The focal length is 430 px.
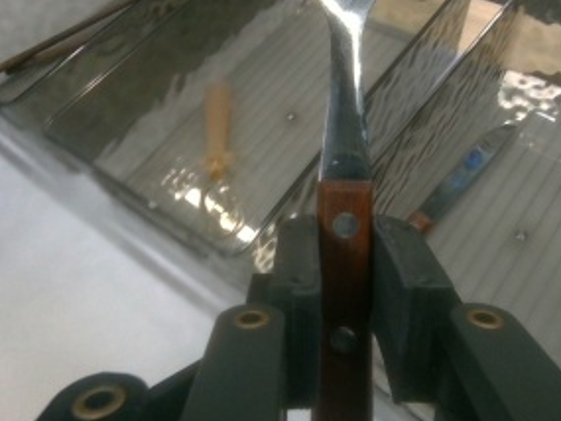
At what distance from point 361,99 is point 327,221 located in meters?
0.026

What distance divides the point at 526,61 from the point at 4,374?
405 mm

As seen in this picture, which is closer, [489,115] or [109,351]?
[109,351]

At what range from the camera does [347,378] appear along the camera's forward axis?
0.276 feet

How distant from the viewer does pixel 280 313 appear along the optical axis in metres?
0.067

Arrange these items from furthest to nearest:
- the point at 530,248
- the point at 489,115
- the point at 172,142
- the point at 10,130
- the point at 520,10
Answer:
1. the point at 10,130
2. the point at 172,142
3. the point at 489,115
4. the point at 520,10
5. the point at 530,248

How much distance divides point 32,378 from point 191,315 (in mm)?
100

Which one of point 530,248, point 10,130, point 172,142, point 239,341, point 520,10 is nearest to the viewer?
point 239,341

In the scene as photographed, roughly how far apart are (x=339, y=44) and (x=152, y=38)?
0.234m

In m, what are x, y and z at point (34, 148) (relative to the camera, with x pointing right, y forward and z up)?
(-0.196, 0.355, 0.050)

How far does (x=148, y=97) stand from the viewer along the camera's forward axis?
1.008 feet

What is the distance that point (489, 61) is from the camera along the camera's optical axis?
0.900 feet

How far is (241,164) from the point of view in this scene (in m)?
0.313

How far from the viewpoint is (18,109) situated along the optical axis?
0.901ft

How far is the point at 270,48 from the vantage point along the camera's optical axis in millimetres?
370

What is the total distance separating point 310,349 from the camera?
69mm

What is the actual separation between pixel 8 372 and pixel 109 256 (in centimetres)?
8.8

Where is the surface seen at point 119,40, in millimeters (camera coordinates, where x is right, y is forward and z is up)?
(-109, 300, 116)

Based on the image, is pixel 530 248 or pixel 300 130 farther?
pixel 300 130

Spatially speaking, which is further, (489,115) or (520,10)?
(489,115)

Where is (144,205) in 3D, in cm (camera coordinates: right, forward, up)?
(-6.7, 21.7, 0.2)

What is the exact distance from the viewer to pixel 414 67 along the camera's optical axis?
0.874 feet

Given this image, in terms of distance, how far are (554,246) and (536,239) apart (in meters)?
0.011
